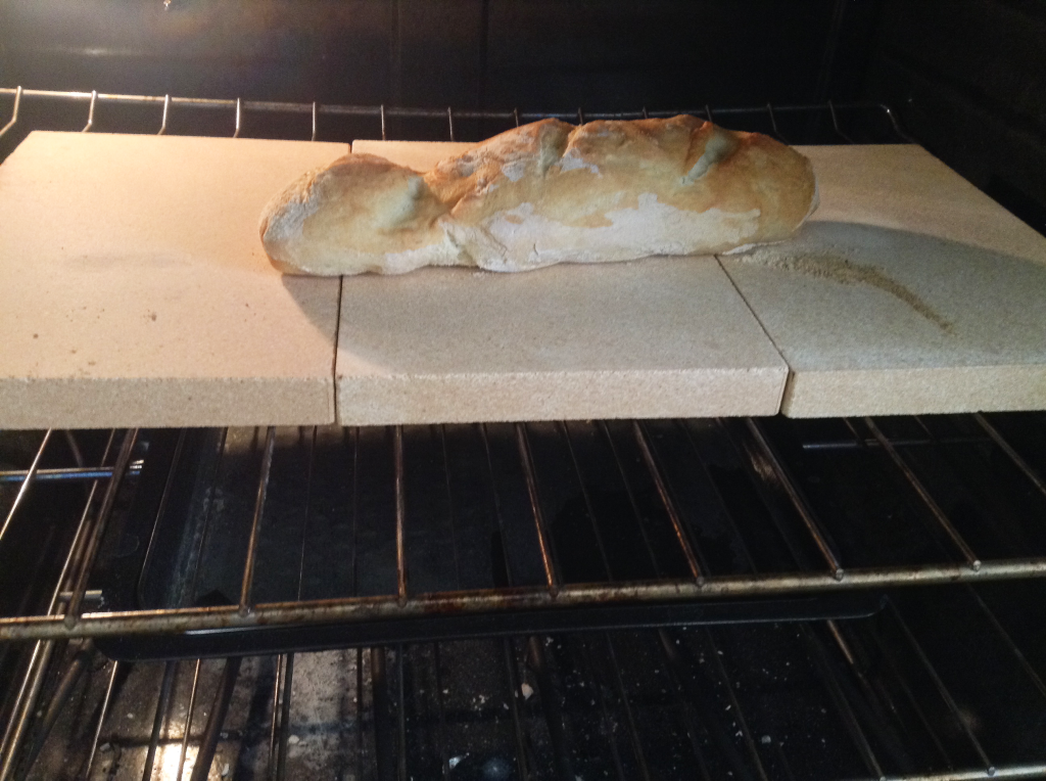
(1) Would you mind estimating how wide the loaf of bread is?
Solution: Close to 75 millimetres.
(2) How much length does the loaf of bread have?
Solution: 300 millimetres.
